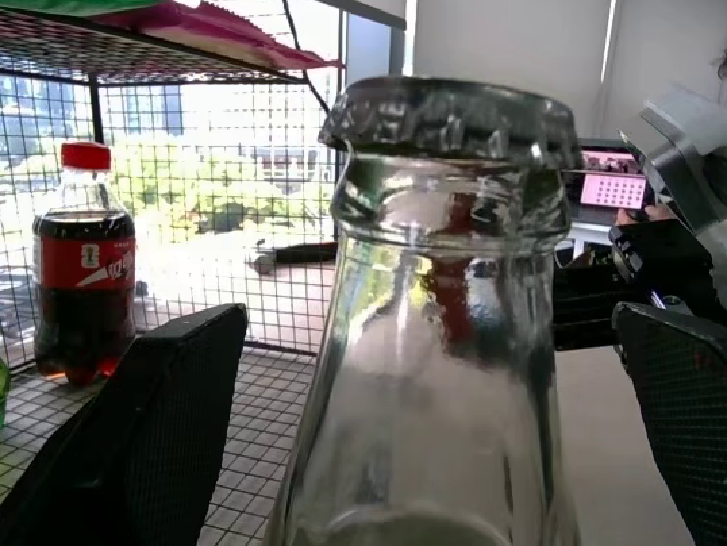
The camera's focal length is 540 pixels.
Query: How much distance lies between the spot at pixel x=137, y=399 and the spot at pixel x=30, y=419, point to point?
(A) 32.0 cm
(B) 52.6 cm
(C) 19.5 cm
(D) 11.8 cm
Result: (A) 32.0 cm
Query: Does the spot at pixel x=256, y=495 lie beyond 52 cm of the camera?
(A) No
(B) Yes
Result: (A) No
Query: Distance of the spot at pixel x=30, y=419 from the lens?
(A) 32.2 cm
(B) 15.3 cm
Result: (A) 32.2 cm
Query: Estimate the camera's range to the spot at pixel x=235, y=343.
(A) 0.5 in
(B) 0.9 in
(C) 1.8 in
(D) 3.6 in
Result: (D) 3.6 in
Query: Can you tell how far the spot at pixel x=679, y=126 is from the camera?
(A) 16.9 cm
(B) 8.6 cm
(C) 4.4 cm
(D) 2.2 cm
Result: (A) 16.9 cm
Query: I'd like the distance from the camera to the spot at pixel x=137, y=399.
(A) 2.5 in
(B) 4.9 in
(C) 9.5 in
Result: (A) 2.5 in
